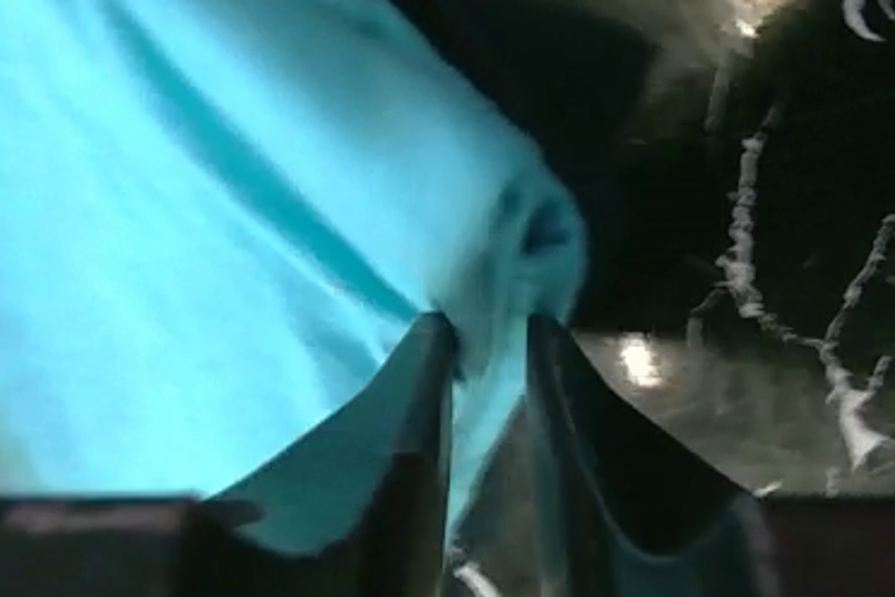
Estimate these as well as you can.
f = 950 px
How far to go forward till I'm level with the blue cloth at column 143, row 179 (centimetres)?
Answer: approximately 3.2 cm
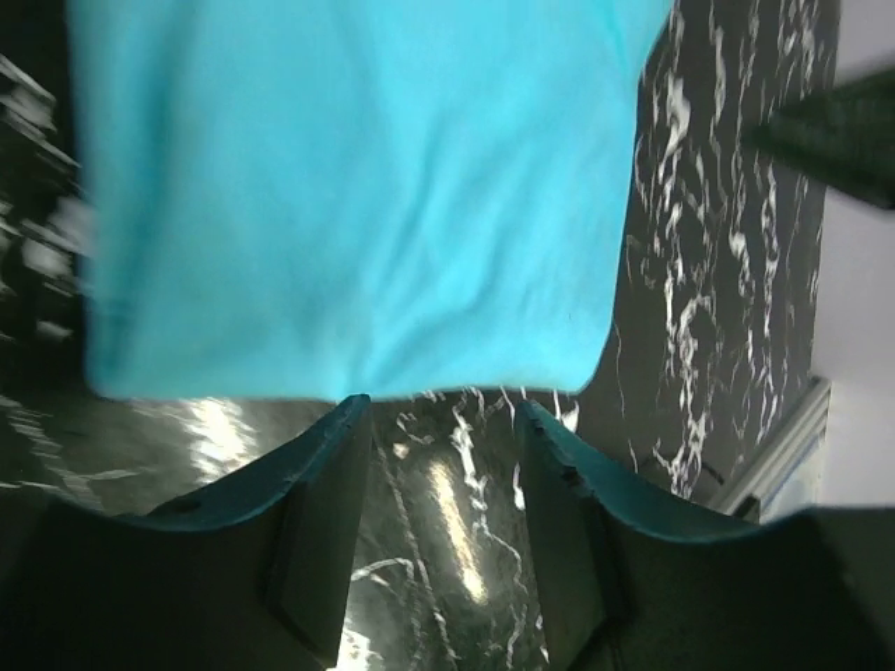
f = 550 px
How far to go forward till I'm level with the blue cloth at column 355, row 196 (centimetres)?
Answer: approximately 6.7 cm
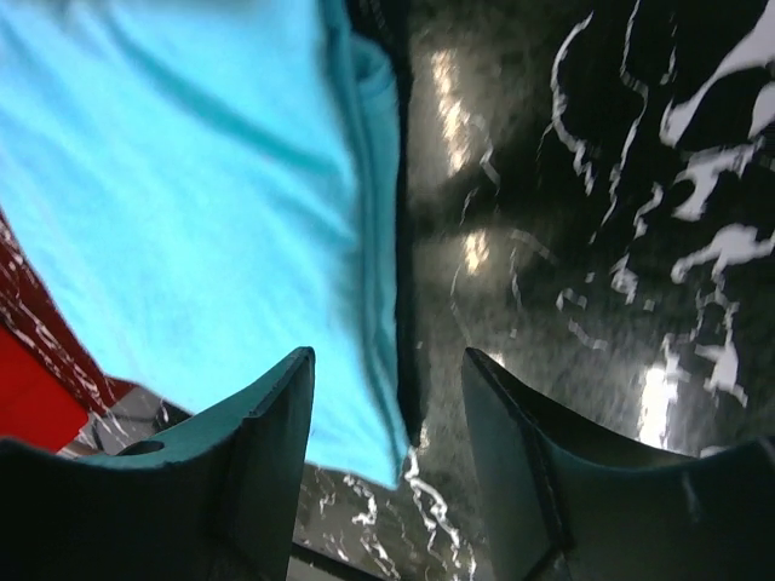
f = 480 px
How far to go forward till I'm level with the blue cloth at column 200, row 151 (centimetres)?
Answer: approximately 4.7 cm
